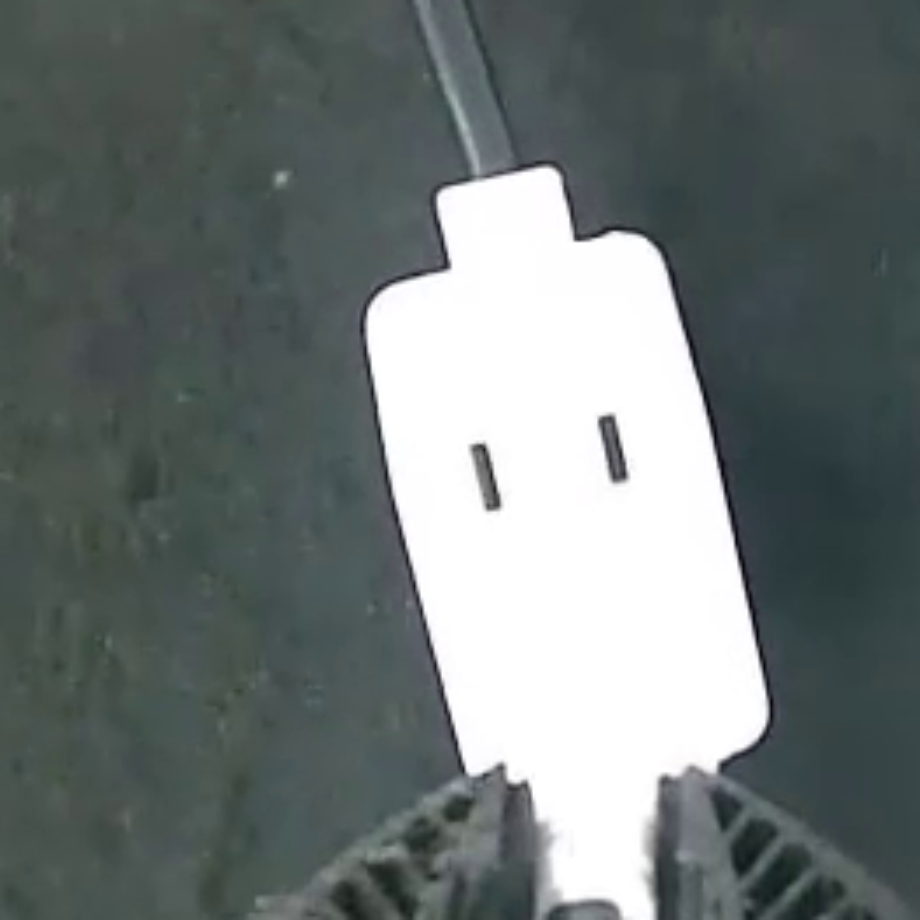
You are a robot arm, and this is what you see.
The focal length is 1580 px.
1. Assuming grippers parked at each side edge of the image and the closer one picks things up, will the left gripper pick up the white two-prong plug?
no
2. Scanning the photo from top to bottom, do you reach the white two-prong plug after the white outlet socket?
yes
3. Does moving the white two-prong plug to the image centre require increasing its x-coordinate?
no
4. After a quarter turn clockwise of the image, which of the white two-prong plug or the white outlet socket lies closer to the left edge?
the white two-prong plug
